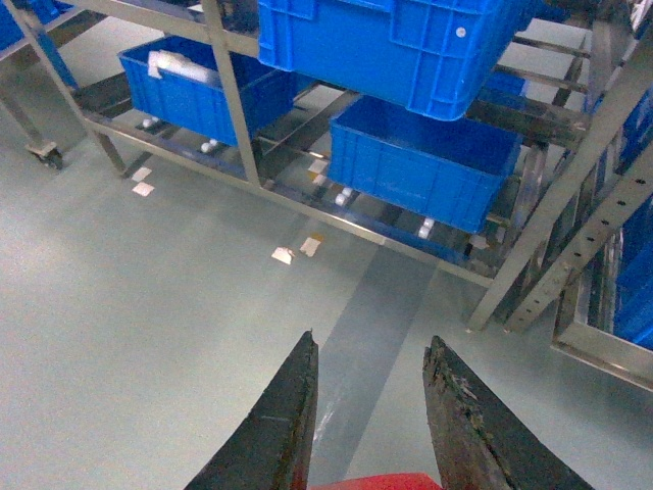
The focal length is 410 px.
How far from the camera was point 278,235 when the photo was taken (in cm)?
130.2

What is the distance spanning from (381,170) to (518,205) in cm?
39.1

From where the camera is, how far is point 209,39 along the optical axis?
76.5 cm

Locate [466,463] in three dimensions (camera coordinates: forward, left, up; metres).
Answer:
(0.076, -0.025, -0.039)

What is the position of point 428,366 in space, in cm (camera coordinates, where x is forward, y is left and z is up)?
(9.9, -2.3, -2.7)

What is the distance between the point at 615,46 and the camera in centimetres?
80.3

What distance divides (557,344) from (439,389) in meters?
0.832

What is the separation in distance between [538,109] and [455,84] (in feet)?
0.578

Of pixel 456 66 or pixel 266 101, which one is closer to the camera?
pixel 456 66

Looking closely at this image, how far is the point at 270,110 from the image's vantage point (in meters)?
1.217

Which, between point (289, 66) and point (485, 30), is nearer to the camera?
point (485, 30)

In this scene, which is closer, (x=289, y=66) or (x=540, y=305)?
(x=289, y=66)

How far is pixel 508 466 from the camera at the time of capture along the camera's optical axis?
6.3 centimetres

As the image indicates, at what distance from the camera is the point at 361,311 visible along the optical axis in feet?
3.745

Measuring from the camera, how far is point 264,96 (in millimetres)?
1156

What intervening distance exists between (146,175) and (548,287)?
1328 mm

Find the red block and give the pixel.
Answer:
(372, 483)

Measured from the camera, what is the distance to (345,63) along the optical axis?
54.0 cm
